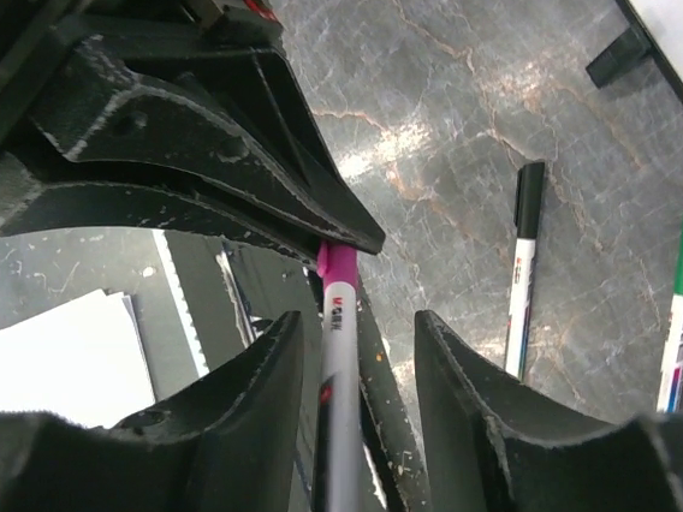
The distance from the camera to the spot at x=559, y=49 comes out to 27 centimeters.
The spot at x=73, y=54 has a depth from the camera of 10 centimeters.
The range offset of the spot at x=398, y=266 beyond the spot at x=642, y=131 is 7 centimeters.
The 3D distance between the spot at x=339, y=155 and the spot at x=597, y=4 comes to 17 centimeters.
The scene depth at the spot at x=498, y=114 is 29 centimeters.
